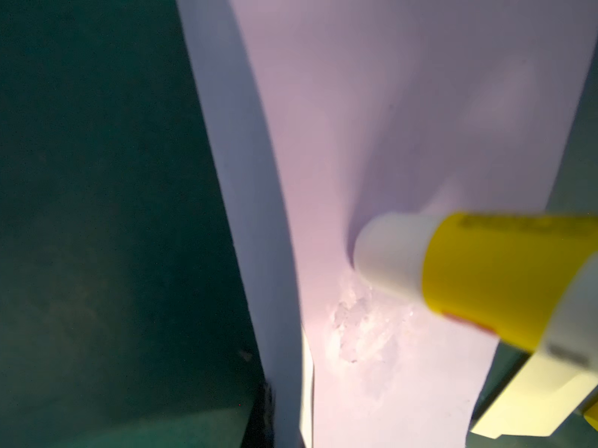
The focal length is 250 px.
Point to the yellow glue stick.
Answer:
[480, 271]

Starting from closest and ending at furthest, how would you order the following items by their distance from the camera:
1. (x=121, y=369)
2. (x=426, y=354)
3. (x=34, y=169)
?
(x=34, y=169) < (x=121, y=369) < (x=426, y=354)

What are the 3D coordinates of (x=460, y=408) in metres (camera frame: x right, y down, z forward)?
(0.089, 0.096, 0.144)

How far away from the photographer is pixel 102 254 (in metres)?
0.057

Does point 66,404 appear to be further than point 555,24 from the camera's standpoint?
No

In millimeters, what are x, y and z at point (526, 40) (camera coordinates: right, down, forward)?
(66, -50, 85)

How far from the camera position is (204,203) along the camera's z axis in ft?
0.204

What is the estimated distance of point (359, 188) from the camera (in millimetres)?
78

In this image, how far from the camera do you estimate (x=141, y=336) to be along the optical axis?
0.067 metres

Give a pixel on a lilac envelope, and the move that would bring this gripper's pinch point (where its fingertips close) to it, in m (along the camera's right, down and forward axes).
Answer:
(384, 116), offset (0.033, -0.084, -0.016)

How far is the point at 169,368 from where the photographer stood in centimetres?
7.3

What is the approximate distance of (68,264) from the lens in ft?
0.179

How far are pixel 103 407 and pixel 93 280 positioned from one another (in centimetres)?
4.3

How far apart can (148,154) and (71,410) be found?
77 mm

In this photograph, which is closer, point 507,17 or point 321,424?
point 507,17

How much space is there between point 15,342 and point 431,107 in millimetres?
129

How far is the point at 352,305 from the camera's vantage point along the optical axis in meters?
0.091

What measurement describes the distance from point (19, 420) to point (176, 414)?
0.044 meters

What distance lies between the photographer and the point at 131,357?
68 millimetres
